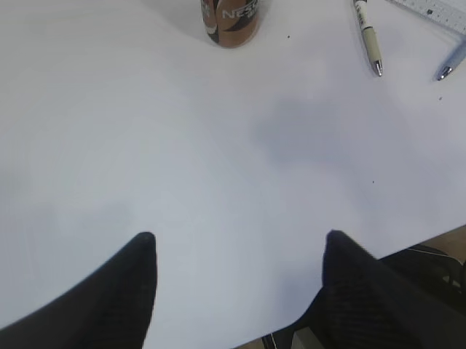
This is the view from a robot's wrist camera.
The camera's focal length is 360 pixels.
Sideways adjustment for the white pen located at x=368, y=32? Don't use digits. right: six inches
how much do i slide the jaws over and up or down so they're lined up on the brown Nescafe coffee bottle located at x=230, y=19
Don't use digits. left: zero inches / up: three inches
What's the depth of the brown Nescafe coffee bottle located at x=230, y=19 in this frame? Don't use digits. thirteen inches
How far forward until the jaws are level with the white pen located at x=368, y=32? Don't use digits. twelve inches
